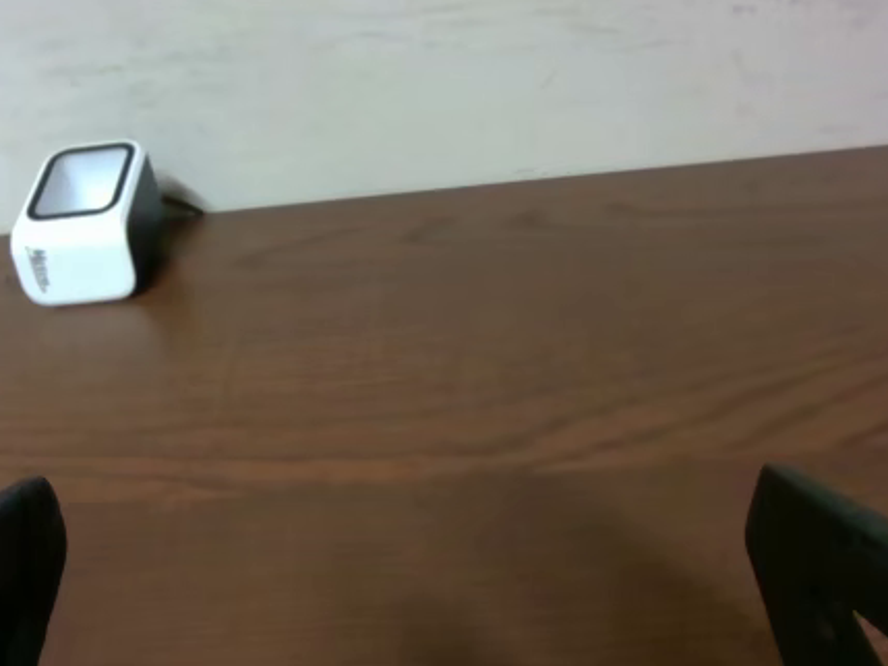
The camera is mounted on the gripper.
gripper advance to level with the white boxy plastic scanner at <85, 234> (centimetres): 36.8
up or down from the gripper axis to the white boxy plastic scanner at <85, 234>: down
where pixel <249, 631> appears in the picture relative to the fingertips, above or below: below
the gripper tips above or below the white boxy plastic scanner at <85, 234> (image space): below
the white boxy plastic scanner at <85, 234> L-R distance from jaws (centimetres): 21.9 left
